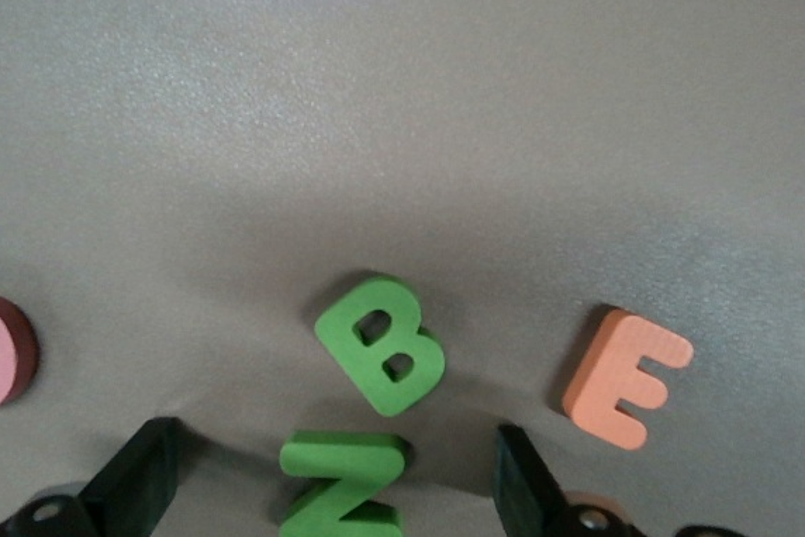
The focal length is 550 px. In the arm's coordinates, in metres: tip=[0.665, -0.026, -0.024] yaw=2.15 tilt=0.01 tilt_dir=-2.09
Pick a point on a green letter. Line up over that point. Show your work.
Green letter: pixel (393, 391)
Going straight down, the gripper lands at: (337, 449)
Error right in the picture ≈ 0.016 m
Error up in the picture ≈ 0.029 m
Picture right, in the arm's axes = (cos(yaw), sin(yaw)) = (cos(2.15), sin(2.15)) = (-0.547, 0.837)
Picture up, in the arm's axes = (-sin(yaw), cos(yaw)) = (-0.837, -0.547)
Move = error right × picture right + error up × picture up = 0.016 × (-0.547, 0.837) + 0.029 × (-0.837, -0.547) = (-0.033, -0.002) m
Goal = tip + move = (0.665, -0.026) + (-0.033, -0.002) = (0.632, -0.028) m
Length of the move = √((-0.033)² + (-0.002)²) = 0.033 m
Already lined up (within 0.02 m)? 0.033 ≥ 0.02, so no
